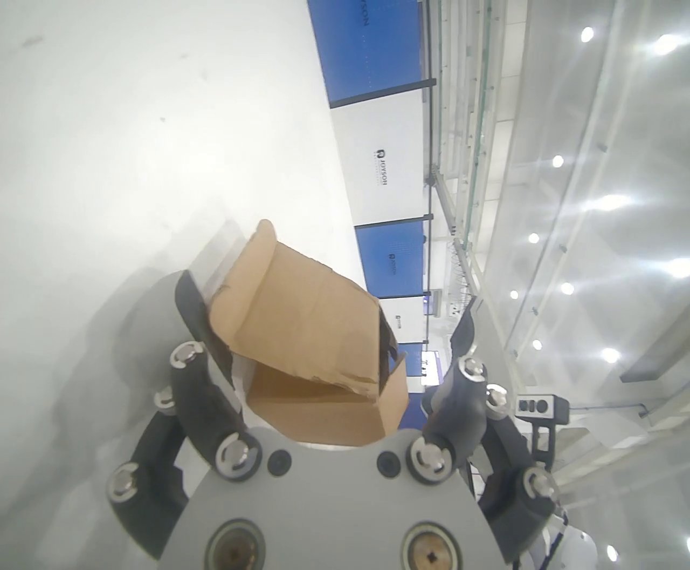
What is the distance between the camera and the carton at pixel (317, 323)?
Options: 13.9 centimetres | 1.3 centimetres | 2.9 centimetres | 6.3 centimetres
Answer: 13.9 centimetres
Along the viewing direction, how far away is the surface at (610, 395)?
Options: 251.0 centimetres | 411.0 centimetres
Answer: 411.0 centimetres
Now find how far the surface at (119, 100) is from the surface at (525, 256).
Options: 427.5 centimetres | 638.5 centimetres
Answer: 638.5 centimetres
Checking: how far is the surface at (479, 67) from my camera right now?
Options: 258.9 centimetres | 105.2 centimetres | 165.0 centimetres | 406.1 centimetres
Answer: 406.1 centimetres
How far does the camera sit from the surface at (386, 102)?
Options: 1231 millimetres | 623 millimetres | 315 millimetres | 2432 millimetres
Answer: 2432 millimetres
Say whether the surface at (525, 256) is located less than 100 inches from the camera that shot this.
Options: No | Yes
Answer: No
